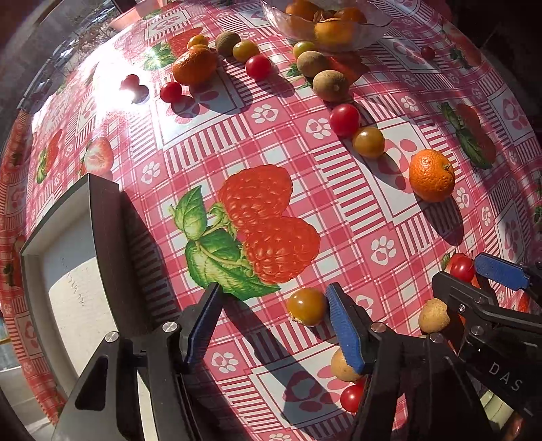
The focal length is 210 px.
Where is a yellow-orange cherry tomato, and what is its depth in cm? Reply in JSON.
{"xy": [306, 306], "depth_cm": 10.6}
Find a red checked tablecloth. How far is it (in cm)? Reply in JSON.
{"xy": [291, 135], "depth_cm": 13.1}
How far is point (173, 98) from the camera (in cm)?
13.4
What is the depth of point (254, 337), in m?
0.120
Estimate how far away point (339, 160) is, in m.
0.128
